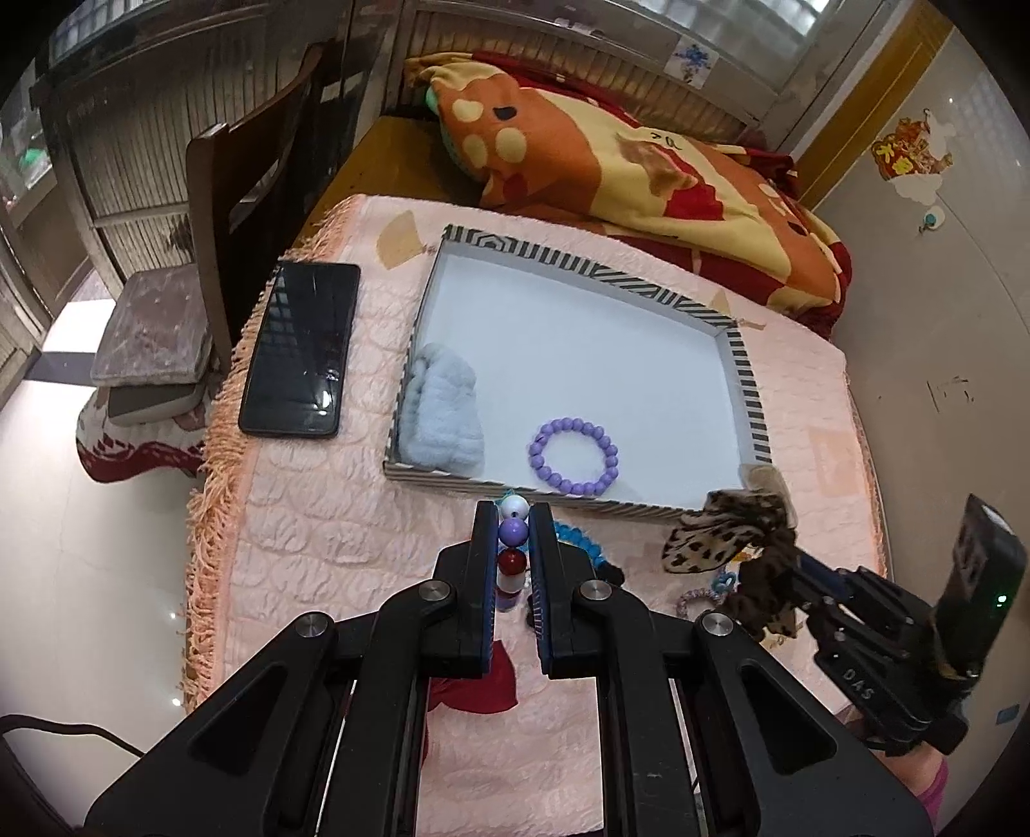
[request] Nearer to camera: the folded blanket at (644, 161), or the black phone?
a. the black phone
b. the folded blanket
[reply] a.
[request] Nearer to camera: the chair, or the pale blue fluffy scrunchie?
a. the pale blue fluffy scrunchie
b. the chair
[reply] a.
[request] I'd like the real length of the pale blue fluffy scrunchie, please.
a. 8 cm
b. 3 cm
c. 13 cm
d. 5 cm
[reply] a.
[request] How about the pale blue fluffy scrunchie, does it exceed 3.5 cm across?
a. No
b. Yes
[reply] b.
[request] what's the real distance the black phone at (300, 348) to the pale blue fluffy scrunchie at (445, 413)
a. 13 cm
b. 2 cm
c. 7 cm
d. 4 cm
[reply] a.
